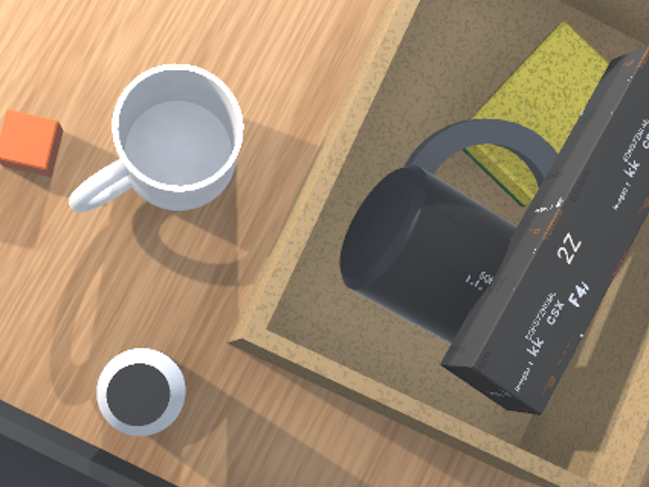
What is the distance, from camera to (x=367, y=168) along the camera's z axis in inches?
26.76

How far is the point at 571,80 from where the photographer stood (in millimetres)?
673

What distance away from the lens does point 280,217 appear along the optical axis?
0.673 meters

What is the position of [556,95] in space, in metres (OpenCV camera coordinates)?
(0.143, -0.091, 0.671)

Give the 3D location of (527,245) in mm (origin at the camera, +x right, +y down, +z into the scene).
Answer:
(102, 1, 546)

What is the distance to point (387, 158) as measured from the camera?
682mm

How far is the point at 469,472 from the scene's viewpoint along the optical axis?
67.1cm

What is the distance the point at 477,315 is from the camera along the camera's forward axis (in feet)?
1.798

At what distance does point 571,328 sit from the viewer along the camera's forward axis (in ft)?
1.762

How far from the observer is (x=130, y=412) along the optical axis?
20.49 inches

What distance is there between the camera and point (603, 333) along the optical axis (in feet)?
2.043
